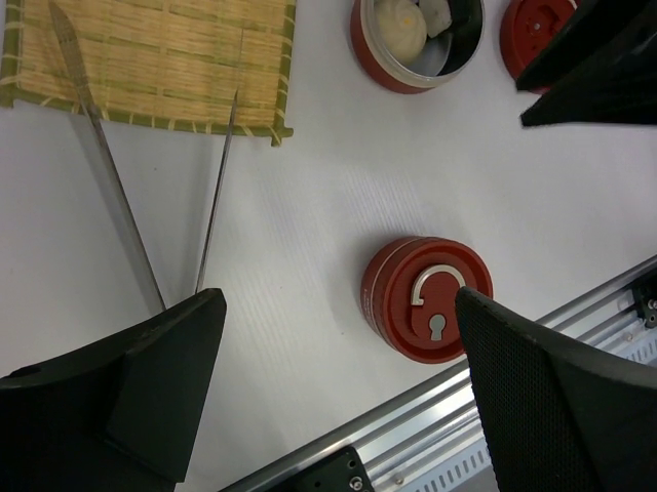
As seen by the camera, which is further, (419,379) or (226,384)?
(419,379)

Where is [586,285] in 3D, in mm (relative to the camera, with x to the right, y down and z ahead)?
(314, 48, 494)

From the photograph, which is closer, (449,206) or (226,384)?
(226,384)

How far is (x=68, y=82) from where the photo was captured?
0.305m

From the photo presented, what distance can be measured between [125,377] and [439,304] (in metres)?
0.316

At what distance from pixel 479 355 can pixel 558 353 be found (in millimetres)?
41

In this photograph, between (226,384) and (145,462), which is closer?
(145,462)

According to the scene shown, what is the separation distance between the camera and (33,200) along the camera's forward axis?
1.036ft

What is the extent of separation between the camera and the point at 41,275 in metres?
0.323

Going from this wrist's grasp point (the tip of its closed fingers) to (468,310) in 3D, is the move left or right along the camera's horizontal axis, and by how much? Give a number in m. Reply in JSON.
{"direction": "right", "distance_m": 0.045}

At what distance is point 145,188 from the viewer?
0.339m

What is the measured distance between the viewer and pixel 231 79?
1.124ft

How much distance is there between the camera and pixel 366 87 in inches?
15.20

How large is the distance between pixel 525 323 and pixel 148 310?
325 mm

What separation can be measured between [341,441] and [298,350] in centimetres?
11.3

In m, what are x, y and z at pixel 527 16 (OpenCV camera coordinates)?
(0.205, -0.244, 0.420)

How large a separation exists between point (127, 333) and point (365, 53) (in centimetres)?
33.2

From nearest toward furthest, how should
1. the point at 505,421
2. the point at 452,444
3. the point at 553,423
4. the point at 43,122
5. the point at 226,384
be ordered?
1. the point at 553,423
2. the point at 505,421
3. the point at 43,122
4. the point at 226,384
5. the point at 452,444

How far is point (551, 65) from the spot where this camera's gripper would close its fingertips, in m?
0.204

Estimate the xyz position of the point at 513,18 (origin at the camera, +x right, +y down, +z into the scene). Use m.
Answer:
(0.185, -0.235, 0.408)

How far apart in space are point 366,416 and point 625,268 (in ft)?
1.258

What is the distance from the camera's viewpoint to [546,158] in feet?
1.498

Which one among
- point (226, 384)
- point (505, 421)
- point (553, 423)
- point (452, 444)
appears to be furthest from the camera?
point (452, 444)

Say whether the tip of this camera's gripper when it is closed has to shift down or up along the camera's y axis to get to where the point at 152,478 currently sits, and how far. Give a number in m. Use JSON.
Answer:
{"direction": "down", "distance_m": 0.037}

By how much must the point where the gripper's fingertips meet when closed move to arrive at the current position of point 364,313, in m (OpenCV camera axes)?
(0.030, 0.047, 0.252)

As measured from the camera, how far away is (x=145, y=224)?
342 millimetres

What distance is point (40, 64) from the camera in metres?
0.297
